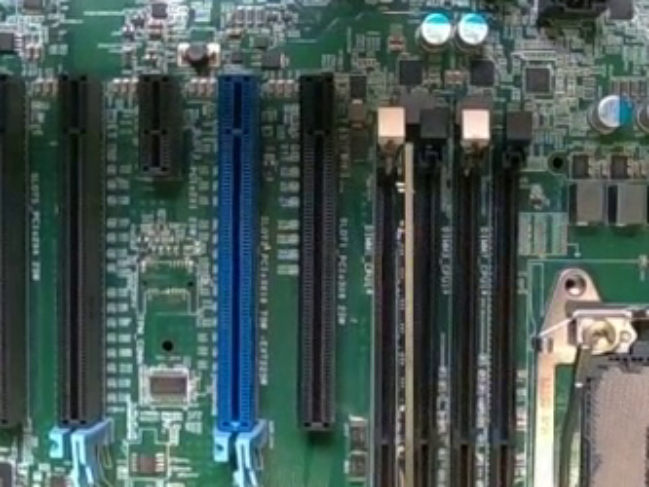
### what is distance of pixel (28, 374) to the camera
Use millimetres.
I'd estimate 204 mm.

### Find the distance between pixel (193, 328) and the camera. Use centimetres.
It's about 20.3 cm away.

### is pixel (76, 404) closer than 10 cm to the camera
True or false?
False

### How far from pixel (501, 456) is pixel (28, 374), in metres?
The distance is about 0.127 m.

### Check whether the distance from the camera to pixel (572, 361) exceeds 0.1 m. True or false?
True

